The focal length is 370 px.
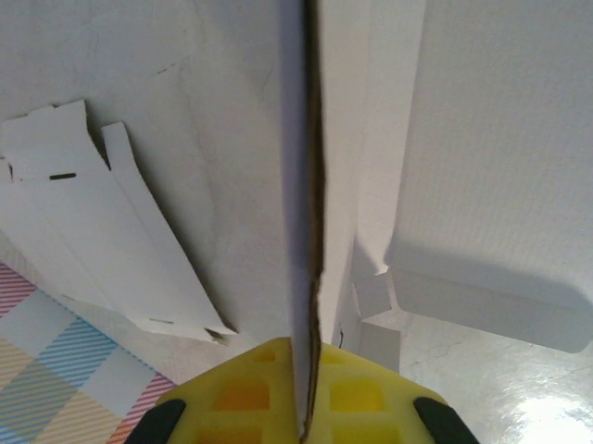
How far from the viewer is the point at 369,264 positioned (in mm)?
269

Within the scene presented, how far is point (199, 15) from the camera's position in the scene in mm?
207

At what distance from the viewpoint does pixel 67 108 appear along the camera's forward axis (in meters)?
0.295

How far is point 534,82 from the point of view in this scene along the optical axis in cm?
16.4

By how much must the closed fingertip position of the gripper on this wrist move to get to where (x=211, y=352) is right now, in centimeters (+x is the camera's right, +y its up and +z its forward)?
(-10.8, -13.6, 38.5)

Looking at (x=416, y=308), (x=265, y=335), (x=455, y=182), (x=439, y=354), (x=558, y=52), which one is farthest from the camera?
(x=265, y=335)

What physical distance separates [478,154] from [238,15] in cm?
15.1

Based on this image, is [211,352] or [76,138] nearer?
[76,138]

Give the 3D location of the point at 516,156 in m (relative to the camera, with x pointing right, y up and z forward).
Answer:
(0.116, 0.034, 0.186)

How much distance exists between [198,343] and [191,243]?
192mm

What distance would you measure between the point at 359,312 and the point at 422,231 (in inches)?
3.92

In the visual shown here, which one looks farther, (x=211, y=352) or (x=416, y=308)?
(x=211, y=352)

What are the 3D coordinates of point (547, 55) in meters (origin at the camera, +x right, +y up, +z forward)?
(0.111, 0.073, 0.157)

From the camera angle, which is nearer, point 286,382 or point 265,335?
point 286,382

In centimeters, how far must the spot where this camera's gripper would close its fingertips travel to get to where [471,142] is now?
15.6

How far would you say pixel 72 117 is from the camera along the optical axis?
29.2 cm

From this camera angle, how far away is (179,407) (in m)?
0.062

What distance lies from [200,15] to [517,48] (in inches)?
6.49

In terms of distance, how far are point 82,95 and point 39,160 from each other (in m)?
0.095

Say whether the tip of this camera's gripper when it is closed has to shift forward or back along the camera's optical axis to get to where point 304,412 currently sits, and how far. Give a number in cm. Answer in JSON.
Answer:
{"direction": "back", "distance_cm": 3.2}

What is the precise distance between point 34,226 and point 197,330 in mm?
237

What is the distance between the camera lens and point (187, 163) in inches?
11.14

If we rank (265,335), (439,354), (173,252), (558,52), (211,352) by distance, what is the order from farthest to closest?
(211,352) → (265,335) → (173,252) → (439,354) → (558,52)

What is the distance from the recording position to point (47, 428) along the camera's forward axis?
1.805ft

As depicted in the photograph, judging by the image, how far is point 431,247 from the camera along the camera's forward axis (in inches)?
9.49

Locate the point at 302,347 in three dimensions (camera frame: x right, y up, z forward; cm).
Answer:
(0.2, -2.8, 8.2)

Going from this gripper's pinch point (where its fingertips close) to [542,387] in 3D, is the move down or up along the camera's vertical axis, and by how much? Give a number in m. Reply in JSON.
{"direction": "down", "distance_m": 0.091}
